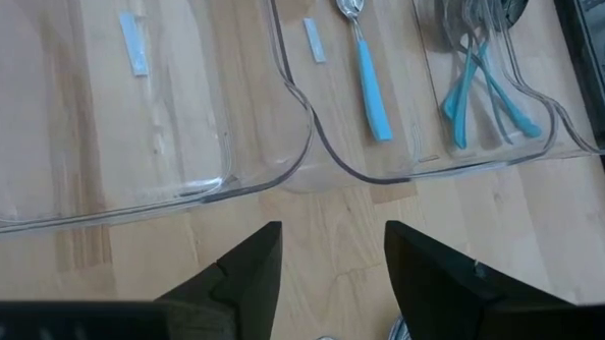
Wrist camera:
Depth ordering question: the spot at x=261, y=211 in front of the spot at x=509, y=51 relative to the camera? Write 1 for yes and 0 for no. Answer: 1
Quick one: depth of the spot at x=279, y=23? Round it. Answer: 26 centimeters
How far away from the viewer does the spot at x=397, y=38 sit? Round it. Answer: 31 centimeters
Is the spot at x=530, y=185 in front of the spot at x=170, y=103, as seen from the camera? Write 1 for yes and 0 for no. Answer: 0
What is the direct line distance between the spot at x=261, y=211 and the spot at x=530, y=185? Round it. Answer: 29 centimeters
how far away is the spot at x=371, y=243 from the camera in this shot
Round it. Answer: 25 centimeters
